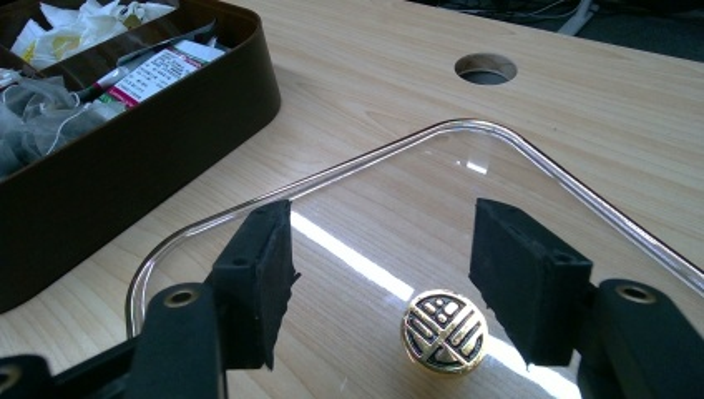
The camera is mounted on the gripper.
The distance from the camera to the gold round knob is 5.4 inches.
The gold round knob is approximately 1.2 inches in width.
